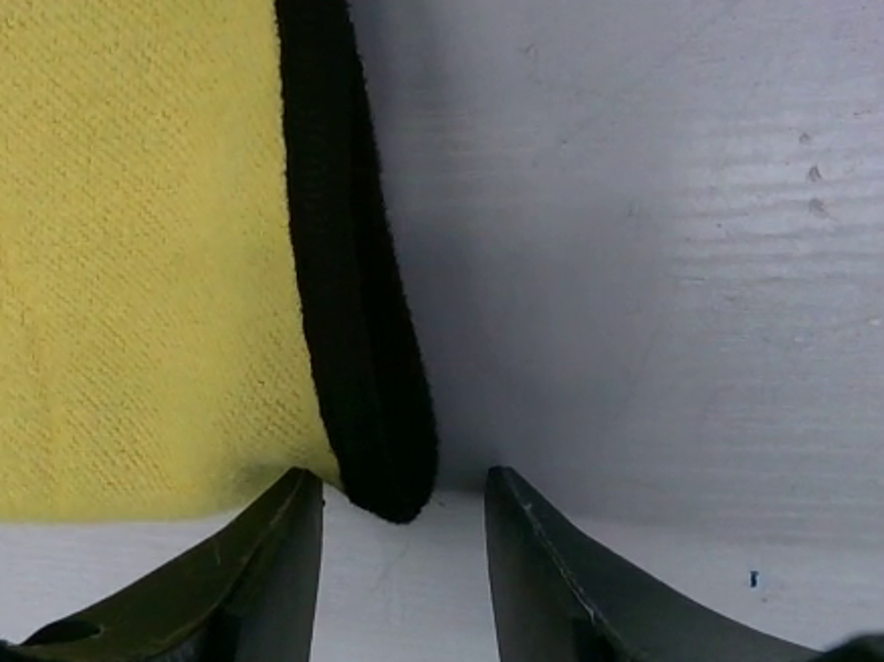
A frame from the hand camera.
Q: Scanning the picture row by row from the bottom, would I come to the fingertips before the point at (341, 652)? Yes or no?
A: No.
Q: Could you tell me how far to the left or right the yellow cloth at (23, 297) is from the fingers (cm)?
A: left by 7.2
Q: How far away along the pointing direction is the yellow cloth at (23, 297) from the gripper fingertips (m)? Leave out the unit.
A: 0.027
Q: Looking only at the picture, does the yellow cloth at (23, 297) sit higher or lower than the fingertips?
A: Higher.
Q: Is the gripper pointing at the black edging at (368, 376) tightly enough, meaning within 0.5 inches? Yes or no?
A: No.
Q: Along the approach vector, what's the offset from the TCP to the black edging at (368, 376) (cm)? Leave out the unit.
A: 0.6
